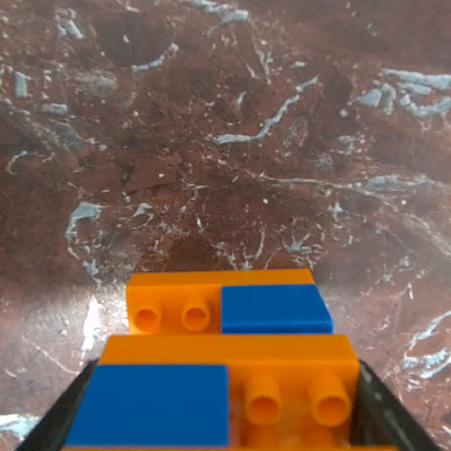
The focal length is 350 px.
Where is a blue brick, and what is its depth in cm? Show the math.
Pixel: (148, 406)
Endpoints: (79, 406), (228, 406)
Size in the image = 228 − 79 = 149 px
Physical size ≈ 3.2 cm
Distance from the camera = focal length × physical size ÷ size in the image = 350 × 3.2 ÷ 149 = 7.5 cm
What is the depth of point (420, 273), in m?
0.13
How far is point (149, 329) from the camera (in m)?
0.12
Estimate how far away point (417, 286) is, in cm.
12.7
